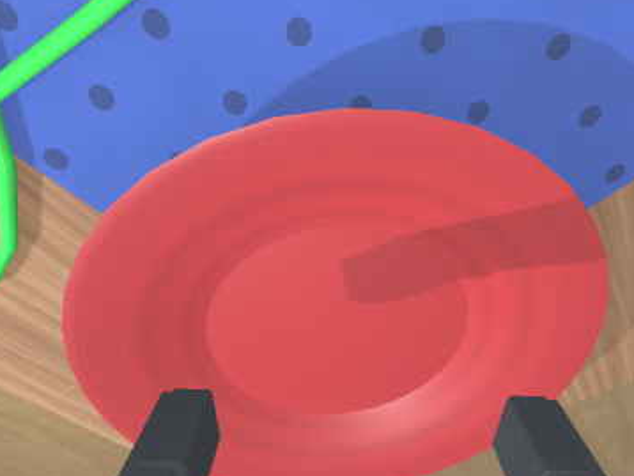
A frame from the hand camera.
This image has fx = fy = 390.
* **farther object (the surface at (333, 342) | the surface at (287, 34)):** surface at (333, 342)
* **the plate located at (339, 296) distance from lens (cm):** 12
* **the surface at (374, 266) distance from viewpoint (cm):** 12
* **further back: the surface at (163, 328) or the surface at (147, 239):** surface at (163, 328)
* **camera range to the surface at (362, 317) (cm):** 13
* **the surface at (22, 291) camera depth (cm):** 12
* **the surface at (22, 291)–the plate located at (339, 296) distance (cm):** 10
